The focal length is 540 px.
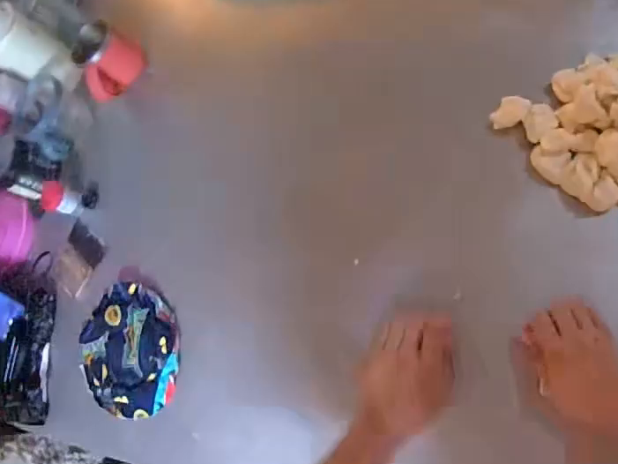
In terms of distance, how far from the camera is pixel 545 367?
0.507 m

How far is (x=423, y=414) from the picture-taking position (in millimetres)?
550

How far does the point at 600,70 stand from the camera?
1.801ft

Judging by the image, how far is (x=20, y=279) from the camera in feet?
2.628

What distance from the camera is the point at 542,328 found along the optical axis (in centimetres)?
51.5

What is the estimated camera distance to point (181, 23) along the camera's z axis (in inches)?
31.99

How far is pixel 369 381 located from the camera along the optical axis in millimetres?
572

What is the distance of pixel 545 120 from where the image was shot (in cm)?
59.0
